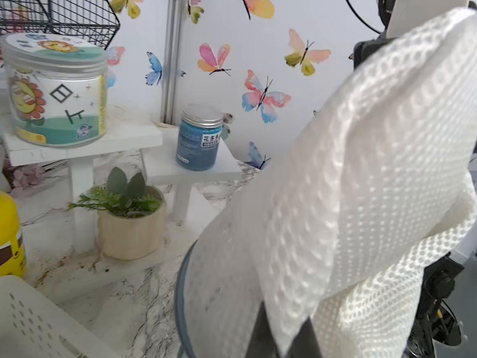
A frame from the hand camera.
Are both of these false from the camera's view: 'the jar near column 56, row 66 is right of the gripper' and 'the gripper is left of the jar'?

Yes

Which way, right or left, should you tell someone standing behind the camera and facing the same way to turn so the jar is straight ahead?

Left

